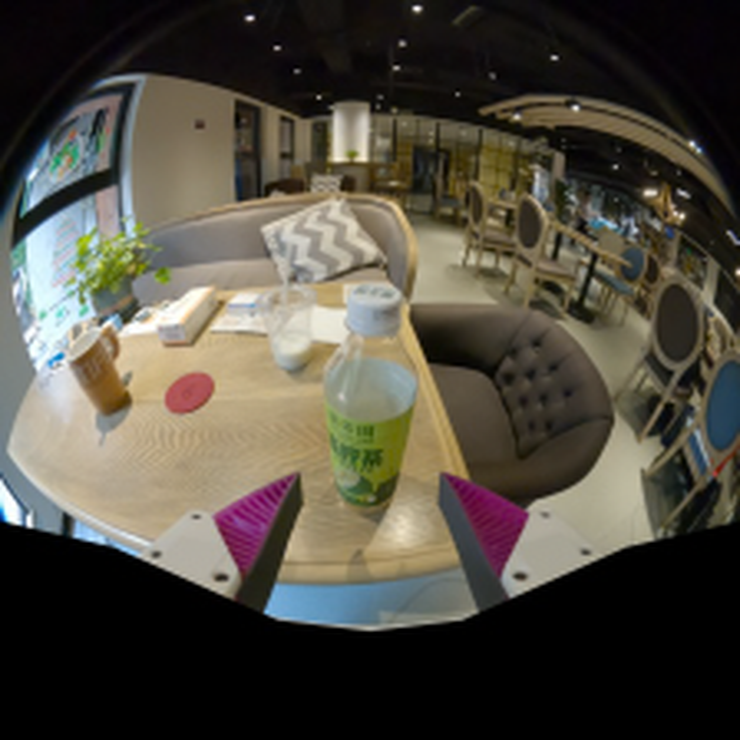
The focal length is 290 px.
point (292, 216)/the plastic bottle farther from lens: Point (292, 216).
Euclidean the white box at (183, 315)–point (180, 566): 21 inches.
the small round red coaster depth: 15 inches.
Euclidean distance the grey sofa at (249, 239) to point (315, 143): 195 inches.
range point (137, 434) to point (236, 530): 15 inches.
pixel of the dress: No dress in this image.
